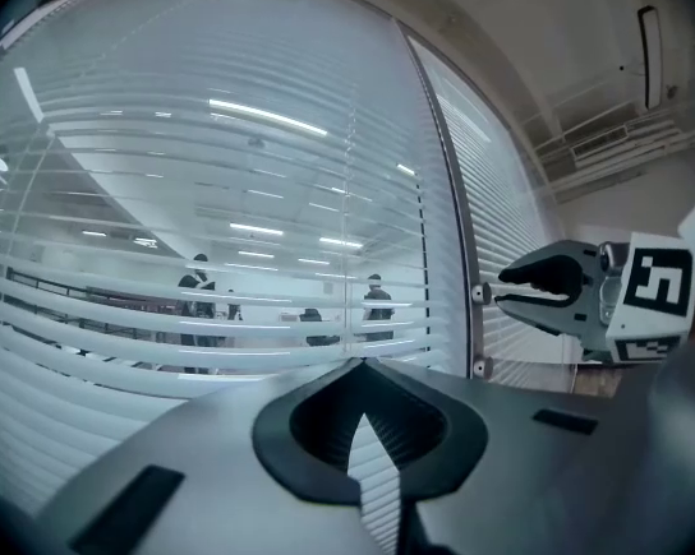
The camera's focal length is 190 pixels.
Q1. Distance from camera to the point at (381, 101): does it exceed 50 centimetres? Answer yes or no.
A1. no

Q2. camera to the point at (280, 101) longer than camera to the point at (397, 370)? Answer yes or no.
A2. yes

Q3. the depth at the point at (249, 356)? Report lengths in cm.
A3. approximately 13.1 centimetres

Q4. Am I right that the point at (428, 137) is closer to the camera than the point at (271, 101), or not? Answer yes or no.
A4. no

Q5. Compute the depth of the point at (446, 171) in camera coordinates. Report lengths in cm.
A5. approximately 25.7 centimetres

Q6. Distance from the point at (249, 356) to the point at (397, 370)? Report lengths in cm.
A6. approximately 10.7 centimetres

